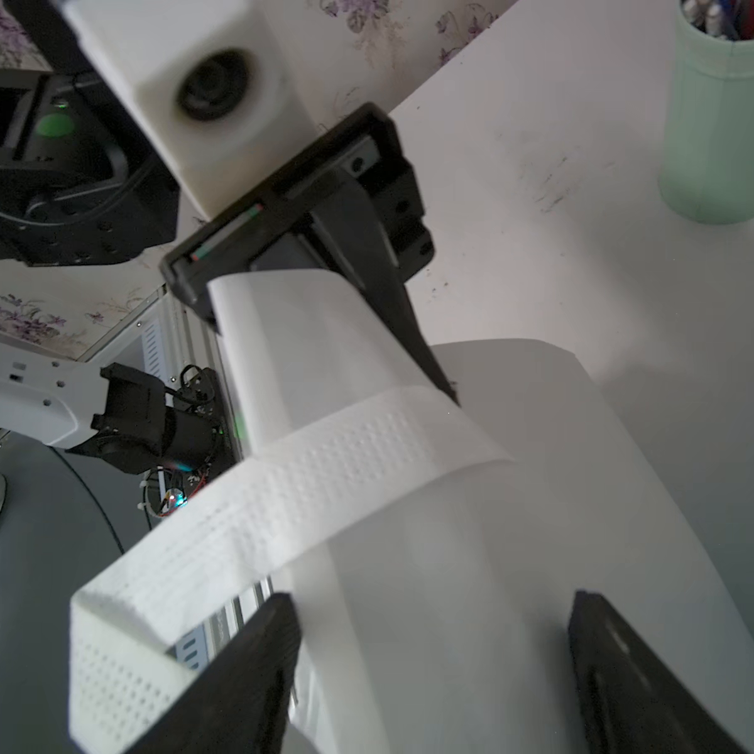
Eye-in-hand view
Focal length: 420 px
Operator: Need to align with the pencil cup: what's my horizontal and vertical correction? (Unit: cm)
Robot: right by 19.9 cm, up by 11.8 cm
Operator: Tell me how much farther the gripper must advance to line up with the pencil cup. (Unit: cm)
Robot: 24.8 cm
